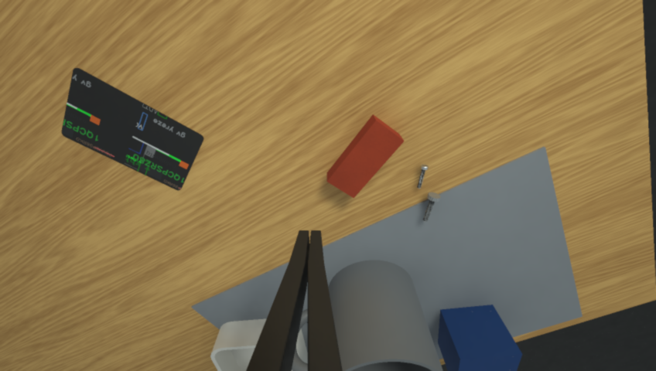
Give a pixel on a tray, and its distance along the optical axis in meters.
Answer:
[243, 339], 0.279 meters

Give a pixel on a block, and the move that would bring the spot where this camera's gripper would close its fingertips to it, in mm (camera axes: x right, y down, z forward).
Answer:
[363,156], offset (34, -49, 49)

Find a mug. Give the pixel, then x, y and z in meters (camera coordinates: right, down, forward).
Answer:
(377, 321), at (0.036, 0.099, 0.203)

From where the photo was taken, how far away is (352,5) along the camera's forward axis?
16.1 cm

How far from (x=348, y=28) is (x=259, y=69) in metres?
0.06

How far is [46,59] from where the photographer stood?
174 millimetres

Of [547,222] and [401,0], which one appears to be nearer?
[401,0]

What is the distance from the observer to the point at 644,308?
172.7cm

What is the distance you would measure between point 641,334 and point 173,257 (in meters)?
2.90

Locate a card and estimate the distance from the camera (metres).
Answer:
(128, 131), 0.196 metres

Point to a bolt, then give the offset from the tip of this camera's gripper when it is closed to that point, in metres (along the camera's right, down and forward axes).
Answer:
[422,174], offset (0.080, -0.038, 0.067)

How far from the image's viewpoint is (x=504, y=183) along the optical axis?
216 mm

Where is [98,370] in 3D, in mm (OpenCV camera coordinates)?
(-287, 232, 349)

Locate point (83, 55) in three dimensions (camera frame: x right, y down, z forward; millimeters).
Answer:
(-151, -81, 173)

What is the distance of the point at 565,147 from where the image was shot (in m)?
0.20

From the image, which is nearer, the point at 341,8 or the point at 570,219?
the point at 341,8

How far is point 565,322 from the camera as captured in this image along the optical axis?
30.4cm

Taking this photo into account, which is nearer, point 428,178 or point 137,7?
point 137,7

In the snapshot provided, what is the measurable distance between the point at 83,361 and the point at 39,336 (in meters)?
0.06

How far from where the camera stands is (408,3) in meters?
0.16

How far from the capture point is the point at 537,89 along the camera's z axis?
0.602ft

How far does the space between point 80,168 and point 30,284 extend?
0.533 ft
